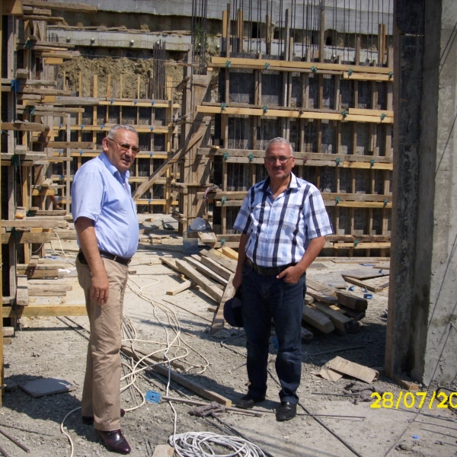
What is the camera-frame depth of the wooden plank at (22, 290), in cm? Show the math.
Edges: (23, 275), (21, 305)
Actual span across the view ≈ 34.5 cm
Span in the image = √((23 − 21)² + (305 − 275)²) = 30 px
Focal length ≈ 580 px
Depth = focal length × actual span / span in the image = 580 × 34.5 / 30 = 667.0 cm
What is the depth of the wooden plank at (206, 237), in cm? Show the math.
Edges: (198, 238), (217, 238)
Actual span across the view ≈ 35.7 cm
Span in the image = 217 − 198 = 19 px
Depth = focal length × actual span / span in the image = 580 × 35.7 / 19 = 1089.8 cm
